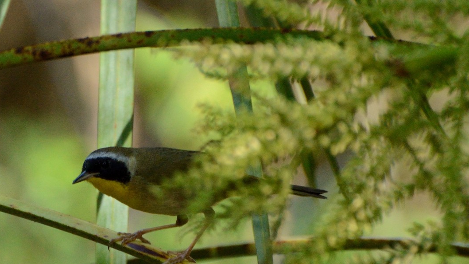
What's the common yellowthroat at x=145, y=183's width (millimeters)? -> Maybe 45mm.
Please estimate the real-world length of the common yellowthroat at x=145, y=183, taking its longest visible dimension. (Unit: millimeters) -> 118mm end to end.
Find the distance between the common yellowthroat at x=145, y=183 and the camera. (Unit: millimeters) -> I'd estimate 409mm.
